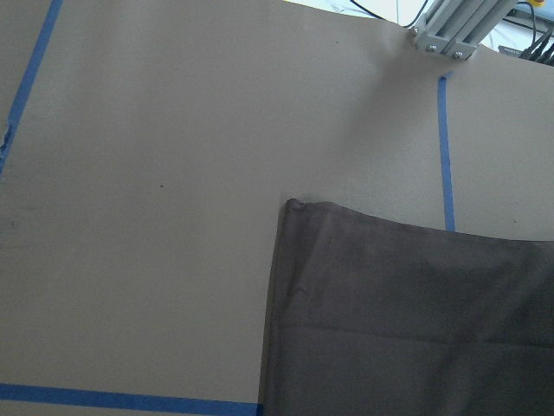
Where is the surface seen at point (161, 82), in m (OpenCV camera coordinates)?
(-0.108, -0.119, 0.375)

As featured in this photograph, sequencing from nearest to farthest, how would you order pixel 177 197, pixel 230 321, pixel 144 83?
pixel 230 321, pixel 177 197, pixel 144 83

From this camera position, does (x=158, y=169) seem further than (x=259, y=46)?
No

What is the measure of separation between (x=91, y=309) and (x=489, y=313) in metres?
0.336

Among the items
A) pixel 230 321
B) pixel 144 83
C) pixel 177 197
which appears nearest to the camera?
pixel 230 321

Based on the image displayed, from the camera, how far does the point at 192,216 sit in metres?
0.339

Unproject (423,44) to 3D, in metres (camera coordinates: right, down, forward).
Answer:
(0.160, -0.181, 0.441)

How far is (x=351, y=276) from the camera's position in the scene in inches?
13.69

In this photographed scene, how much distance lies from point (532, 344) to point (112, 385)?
0.354m

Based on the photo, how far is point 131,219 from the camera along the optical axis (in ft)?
1.076

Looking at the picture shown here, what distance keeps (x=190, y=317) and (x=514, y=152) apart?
0.374 meters

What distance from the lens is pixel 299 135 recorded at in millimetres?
387

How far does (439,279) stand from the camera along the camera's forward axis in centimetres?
36.4

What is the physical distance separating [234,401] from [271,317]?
0.220 ft

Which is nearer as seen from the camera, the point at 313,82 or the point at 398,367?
the point at 398,367

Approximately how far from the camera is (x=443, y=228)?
38.4 cm

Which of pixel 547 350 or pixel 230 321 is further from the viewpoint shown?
pixel 547 350

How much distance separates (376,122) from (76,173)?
0.283m

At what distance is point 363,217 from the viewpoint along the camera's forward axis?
1.210 ft

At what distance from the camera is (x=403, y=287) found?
0.355 m

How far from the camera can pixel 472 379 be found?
338 mm

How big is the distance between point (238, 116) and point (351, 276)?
0.180 meters

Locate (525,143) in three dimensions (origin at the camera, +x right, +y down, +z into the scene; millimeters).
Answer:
(272, -73, 440)
